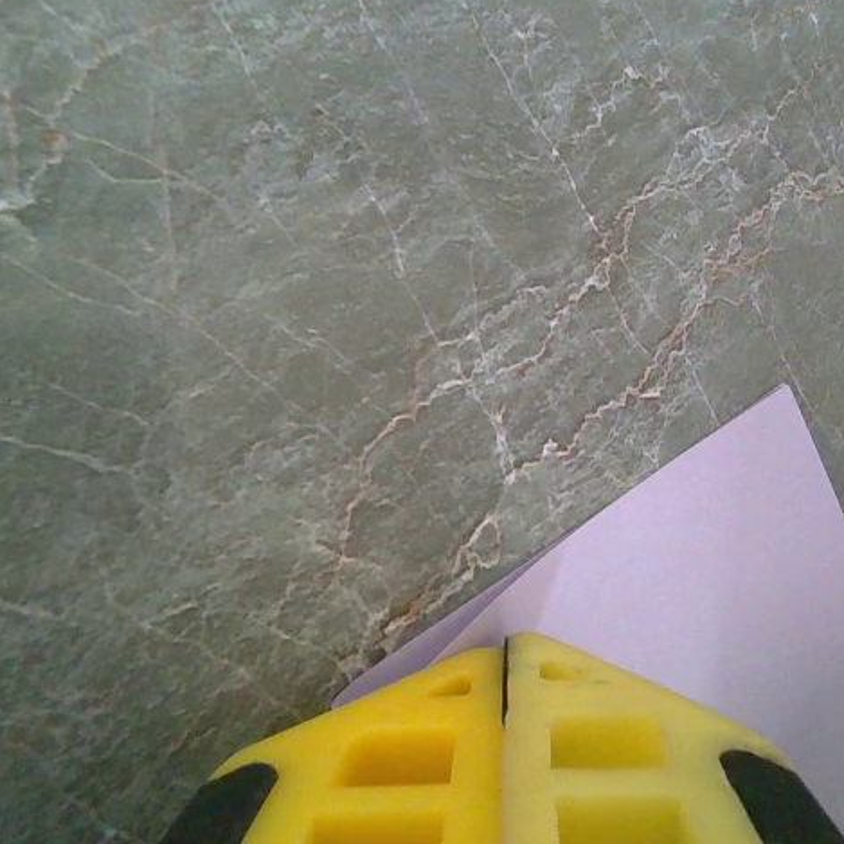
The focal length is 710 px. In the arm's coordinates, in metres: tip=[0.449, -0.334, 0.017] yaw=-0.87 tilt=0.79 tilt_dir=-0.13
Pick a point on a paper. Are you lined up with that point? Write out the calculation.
Paper: pixel (718, 583)
Where the gripper would land if lowered straight down: (508, 672)
Gap right in the image ≈ 0.043 m
Gap up in the image ≈ 0.007 m
Image right, in the arm's axes = (cos(yaw), sin(yaw)) = (cos(-0.87), sin(-0.87)) = (0.645, -0.764)
Image up, in the arm's axes = (-sin(yaw), cos(yaw)) = (0.764, 0.645)
Move = gap right × image right + gap up × image up = 0.043 × (0.645, -0.764) + 0.007 × (0.764, 0.645) = (0.033, -0.028) m
New position = tip + move = (0.449, -0.334) + (0.033, -0.028) = (0.482, -0.362) m
Length of the move = √(0.033² + (-0.028)²) = 0.043 m
Lined up (within 0.02 m)? 0.043 ≥ 0.02, so no
